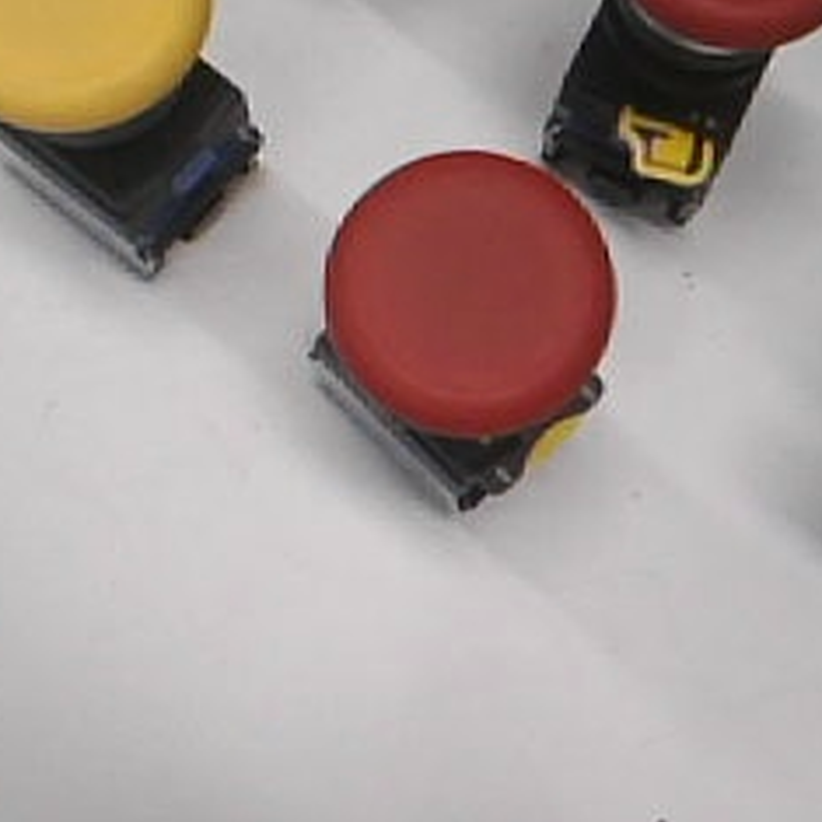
Operator: Edge to edge, how wide is the red button at pixel (466, 281)?
Robot: 37 mm
